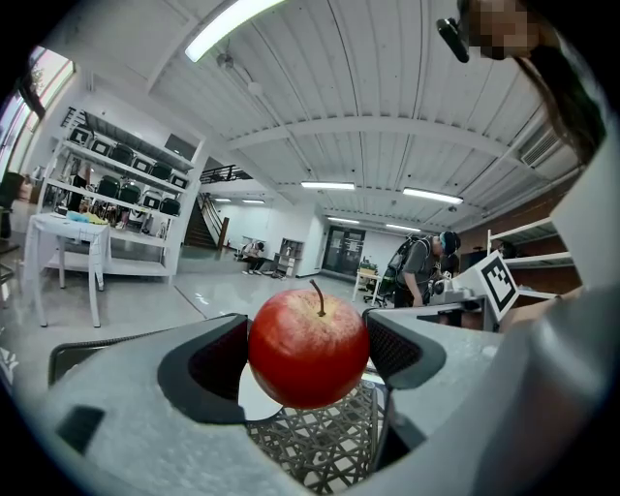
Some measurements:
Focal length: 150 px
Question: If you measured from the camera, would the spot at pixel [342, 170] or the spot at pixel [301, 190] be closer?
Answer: the spot at pixel [342, 170]

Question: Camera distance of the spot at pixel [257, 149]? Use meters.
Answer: 2.91 m

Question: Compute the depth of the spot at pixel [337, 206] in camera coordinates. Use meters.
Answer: 5.29 m

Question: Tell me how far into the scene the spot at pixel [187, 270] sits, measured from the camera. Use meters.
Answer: 2.54 m

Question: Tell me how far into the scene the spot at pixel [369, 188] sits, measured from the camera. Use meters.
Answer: 3.60 m

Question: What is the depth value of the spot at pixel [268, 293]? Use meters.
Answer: 2.97 m

